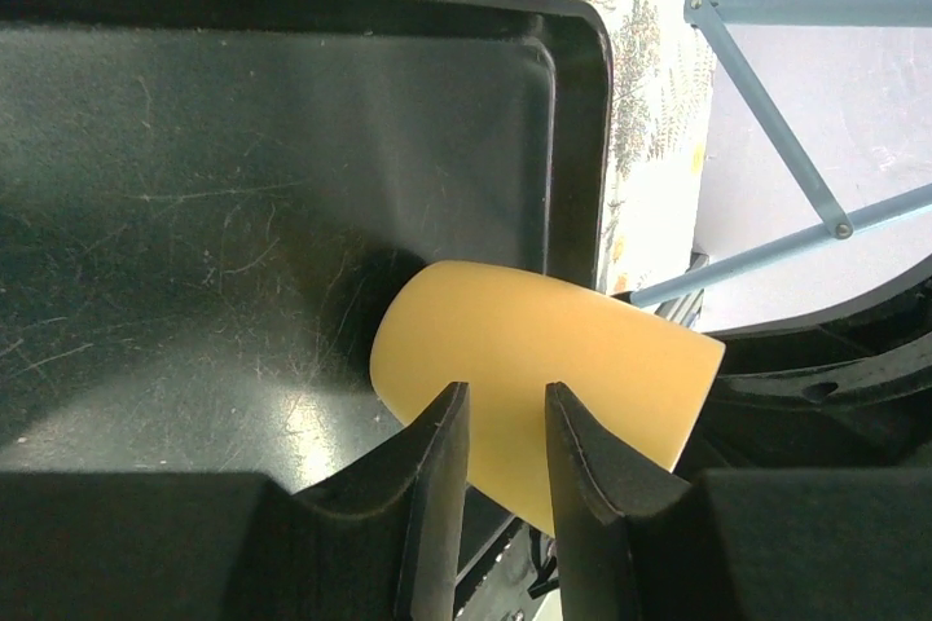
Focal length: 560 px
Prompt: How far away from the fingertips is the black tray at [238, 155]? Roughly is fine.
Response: 0.09 metres

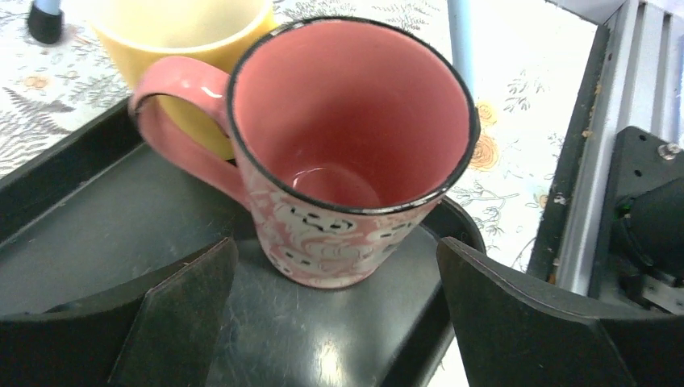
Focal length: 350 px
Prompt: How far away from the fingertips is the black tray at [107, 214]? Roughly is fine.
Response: 0.15 metres

